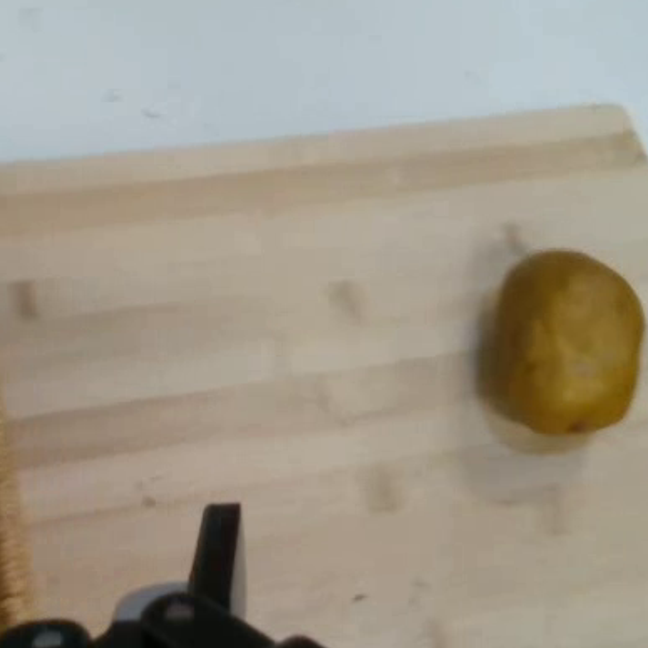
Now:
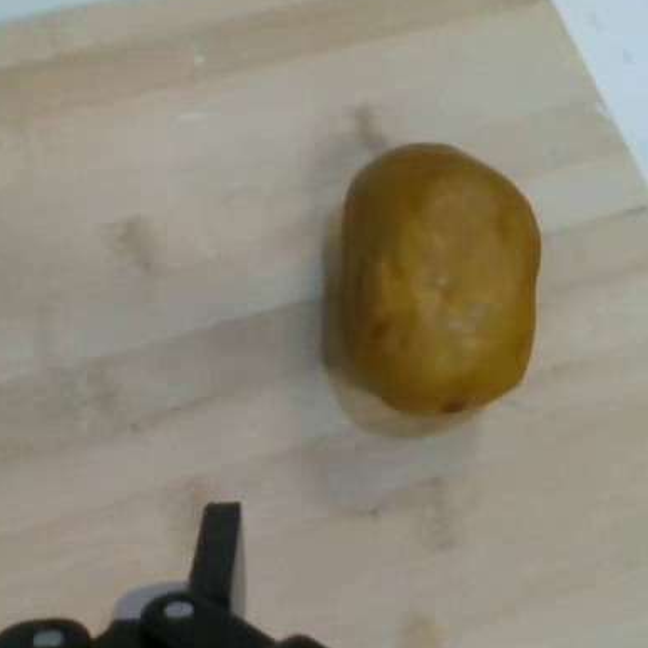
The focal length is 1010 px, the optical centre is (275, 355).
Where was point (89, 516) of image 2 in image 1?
[309, 479]
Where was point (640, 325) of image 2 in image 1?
out of view
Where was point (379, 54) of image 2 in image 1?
[524, 189]
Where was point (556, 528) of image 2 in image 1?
[640, 531]
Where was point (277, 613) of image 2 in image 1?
[437, 562]
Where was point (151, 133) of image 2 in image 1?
[360, 225]
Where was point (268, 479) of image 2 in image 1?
[434, 471]
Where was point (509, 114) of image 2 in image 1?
[617, 241]
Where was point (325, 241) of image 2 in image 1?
[481, 313]
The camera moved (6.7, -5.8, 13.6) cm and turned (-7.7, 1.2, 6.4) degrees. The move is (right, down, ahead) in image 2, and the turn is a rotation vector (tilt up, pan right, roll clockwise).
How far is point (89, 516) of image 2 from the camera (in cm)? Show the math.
Match in image 1: (309, 479)
Lens distortion: small
Without the rotation = (309, 479) rotated by (7.7, -1.2, -6.4) degrees = (294, 340)
Disparity in x = 294 - 89 = 205 px
Pixels from centre = 294 - 275 = 19 px
Depth = (focal length · move right - pixels from centre · move ahead) / disparity = (1010 · 6.7 - 19 · 13.6) / 205 = (6767 - 258.4) / 205 = 6508.6 / 205 = 31.7 cm
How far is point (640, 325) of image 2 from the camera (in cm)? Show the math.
Match in image 1: out of view, so can't triangulate
Depth by eye ≈ 36.4 cm
